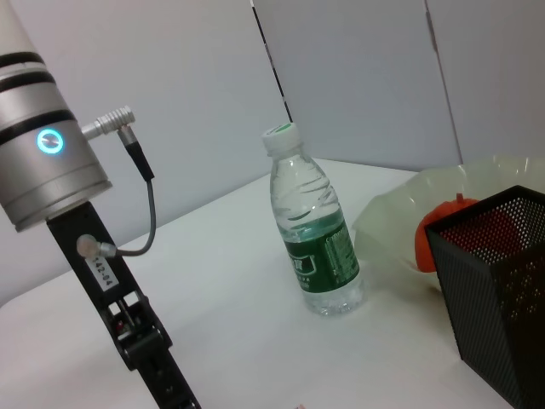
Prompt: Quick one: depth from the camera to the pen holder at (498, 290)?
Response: 28 cm

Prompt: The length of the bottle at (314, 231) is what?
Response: 18 cm

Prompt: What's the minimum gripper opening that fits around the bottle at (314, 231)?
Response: 6 cm

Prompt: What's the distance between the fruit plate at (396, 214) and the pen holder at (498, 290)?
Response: 27 cm

